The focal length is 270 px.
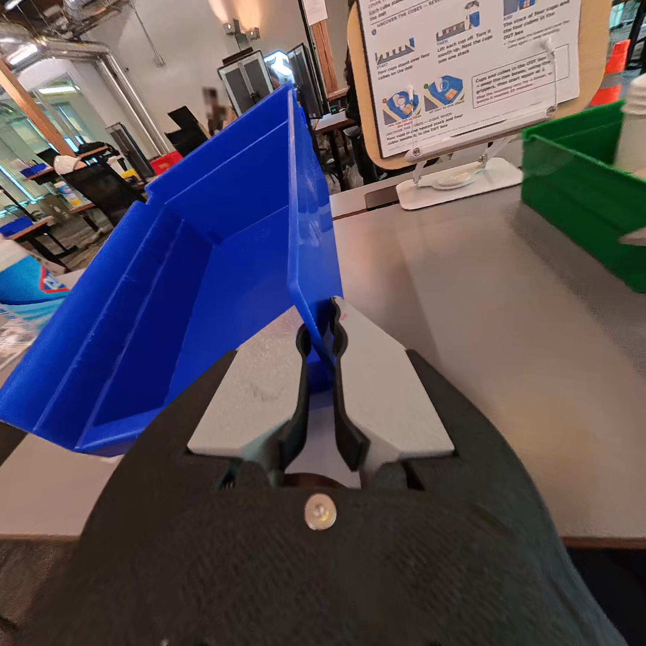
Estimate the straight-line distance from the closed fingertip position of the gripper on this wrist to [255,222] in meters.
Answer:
0.25

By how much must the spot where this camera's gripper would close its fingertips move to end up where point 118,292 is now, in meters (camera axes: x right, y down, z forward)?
(-0.183, -0.013, 0.091)

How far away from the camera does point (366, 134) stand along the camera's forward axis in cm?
45.5

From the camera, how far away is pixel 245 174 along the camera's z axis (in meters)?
0.31

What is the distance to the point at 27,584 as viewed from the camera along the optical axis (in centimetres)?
100.3

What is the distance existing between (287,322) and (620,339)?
317mm

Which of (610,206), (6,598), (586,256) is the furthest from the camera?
(6,598)

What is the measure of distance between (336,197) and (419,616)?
791mm

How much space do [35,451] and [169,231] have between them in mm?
361

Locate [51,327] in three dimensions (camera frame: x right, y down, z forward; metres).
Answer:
(-0.196, 0.004, 0.196)

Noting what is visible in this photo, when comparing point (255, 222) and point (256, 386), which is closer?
point (256, 386)

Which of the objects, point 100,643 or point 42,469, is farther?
point 42,469

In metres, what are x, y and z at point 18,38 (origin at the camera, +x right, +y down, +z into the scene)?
(-4.470, -4.178, 3.981)

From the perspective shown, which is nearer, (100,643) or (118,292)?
(100,643)

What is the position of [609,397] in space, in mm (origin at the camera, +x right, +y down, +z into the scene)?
(230, 60, 218)

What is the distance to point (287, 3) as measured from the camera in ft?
15.18

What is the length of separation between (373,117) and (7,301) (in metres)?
0.61

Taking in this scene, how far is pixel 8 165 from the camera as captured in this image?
15.207ft

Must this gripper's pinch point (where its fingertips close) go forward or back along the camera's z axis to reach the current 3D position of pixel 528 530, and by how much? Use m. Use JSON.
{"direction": "back", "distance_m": 0.102}

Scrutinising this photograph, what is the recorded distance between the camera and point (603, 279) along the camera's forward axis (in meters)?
0.30

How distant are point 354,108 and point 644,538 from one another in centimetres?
210.8

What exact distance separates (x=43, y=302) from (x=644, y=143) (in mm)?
832

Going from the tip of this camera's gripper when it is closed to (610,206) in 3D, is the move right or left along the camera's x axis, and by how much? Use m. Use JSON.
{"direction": "right", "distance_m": 0.292}

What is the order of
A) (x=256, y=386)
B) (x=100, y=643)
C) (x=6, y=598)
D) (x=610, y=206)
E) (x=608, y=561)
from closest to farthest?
1. (x=100, y=643)
2. (x=256, y=386)
3. (x=608, y=561)
4. (x=610, y=206)
5. (x=6, y=598)

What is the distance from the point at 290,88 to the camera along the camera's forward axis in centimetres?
25.2

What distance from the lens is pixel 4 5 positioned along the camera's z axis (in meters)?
3.78

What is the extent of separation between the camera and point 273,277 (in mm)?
269
